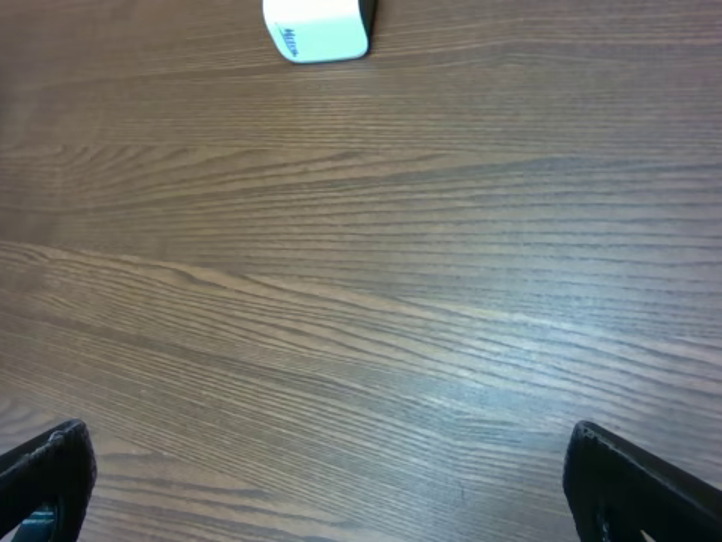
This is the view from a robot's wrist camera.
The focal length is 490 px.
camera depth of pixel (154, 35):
55cm.
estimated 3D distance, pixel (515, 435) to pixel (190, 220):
33cm.
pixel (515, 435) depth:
33cm.
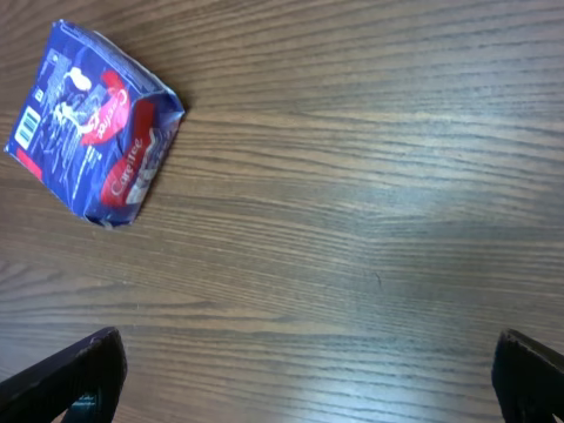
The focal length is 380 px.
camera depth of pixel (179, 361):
35cm.
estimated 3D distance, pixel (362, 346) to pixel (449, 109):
18cm.
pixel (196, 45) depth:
33cm.
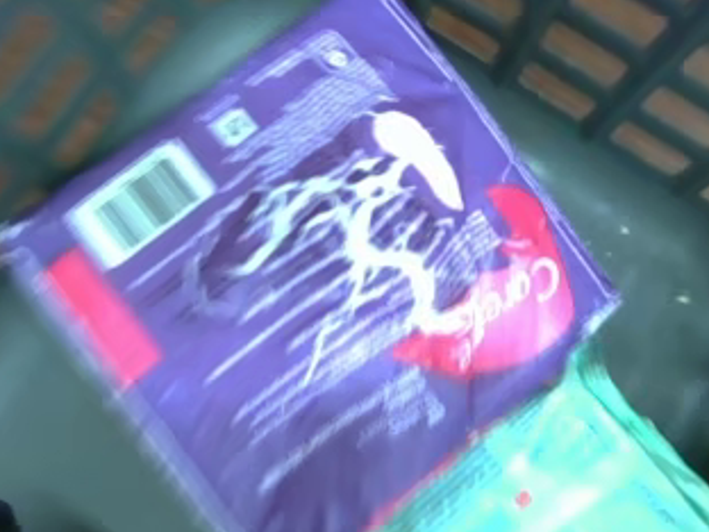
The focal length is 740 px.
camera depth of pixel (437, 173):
19cm.
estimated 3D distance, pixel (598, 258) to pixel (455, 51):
9cm.
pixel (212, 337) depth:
19cm.
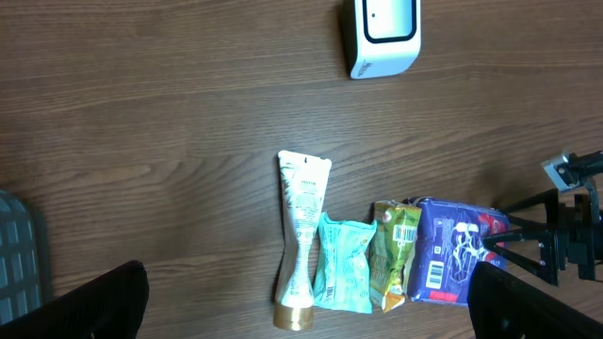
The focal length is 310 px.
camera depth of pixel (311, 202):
38cm.
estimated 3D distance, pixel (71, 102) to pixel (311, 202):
33cm.
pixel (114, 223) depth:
38cm.
